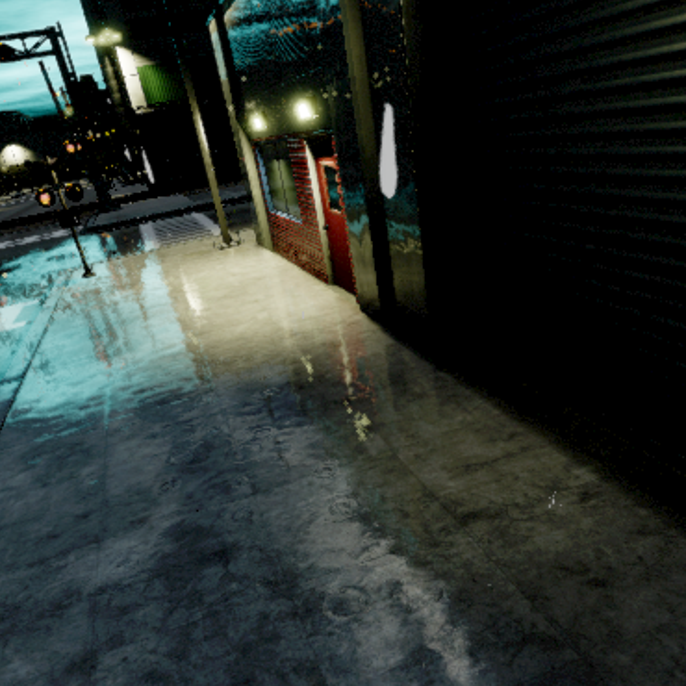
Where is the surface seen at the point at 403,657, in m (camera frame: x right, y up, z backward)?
(0.33, -1.70, -2.96)

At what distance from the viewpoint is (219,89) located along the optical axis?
47078mm

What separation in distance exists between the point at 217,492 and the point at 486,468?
222 cm

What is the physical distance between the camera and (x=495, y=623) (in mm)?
3087

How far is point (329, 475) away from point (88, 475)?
243cm

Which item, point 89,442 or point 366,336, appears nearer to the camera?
point 89,442

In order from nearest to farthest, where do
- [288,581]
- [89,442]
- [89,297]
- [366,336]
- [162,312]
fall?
[288,581]
[89,442]
[366,336]
[162,312]
[89,297]

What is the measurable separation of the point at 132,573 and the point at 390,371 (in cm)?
363

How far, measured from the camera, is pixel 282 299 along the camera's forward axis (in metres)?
10.5

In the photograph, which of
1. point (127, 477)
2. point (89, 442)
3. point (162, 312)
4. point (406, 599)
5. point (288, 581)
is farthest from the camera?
point (162, 312)

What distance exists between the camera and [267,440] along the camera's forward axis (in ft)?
18.4

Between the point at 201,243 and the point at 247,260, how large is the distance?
14.0 feet

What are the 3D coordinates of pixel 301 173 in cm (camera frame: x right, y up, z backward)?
(-74, 291, -1120)

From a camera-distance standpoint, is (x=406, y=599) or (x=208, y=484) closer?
(x=406, y=599)

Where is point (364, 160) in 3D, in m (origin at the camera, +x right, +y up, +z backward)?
(0.26, 2.12, -7.60)

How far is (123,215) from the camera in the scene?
31497 millimetres

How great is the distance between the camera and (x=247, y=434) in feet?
19.0

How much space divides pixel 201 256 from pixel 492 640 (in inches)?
563

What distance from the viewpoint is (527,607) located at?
3166 mm

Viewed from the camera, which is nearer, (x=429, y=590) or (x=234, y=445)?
(x=429, y=590)

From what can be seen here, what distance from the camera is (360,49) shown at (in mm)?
7258

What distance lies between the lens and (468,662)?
2870mm

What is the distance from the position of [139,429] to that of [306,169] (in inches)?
239
